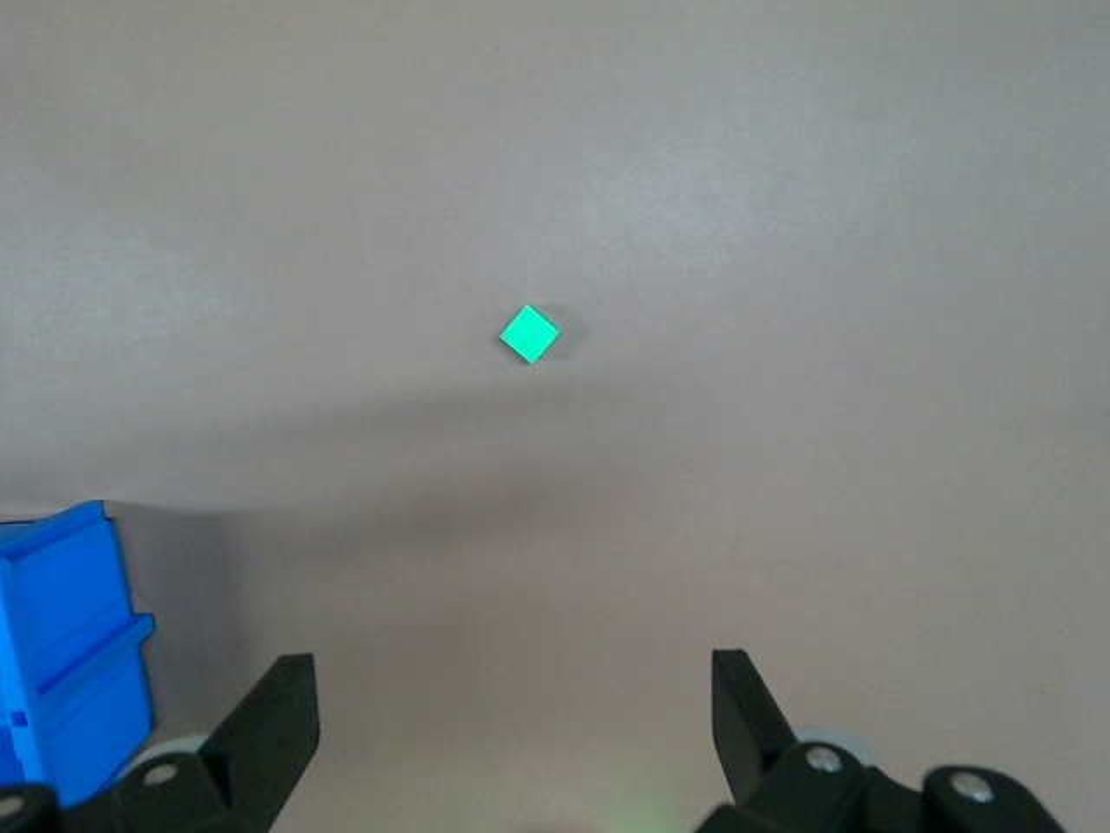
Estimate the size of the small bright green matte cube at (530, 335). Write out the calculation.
Real size: about 3.6 cm
Opposite edges: (512, 319), (545, 348)
Apparent size = sqrt((545 - 512)^2 + (348 - 319)^2) = 44 px
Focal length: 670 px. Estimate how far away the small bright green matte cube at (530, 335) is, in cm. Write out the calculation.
Depth = focal length * real size / apparent size = 670 * 3.6 / 44 = 54.8 cm
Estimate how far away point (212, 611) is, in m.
0.642
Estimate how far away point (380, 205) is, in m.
0.558
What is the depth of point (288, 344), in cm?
58.5
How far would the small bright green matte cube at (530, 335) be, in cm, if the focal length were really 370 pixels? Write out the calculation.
Depth = focal length * real size / apparent size = 370 * 3.6 / 44 = 30.3 cm
